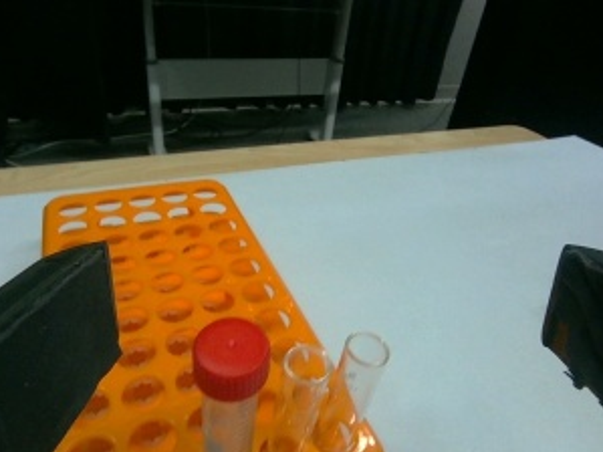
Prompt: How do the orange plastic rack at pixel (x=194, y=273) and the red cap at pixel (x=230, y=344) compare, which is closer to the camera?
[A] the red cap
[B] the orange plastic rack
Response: [A]

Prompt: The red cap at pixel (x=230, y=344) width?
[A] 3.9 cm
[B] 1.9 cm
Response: [B]

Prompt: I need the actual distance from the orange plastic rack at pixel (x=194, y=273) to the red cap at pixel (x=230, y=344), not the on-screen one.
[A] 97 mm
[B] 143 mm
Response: [B]

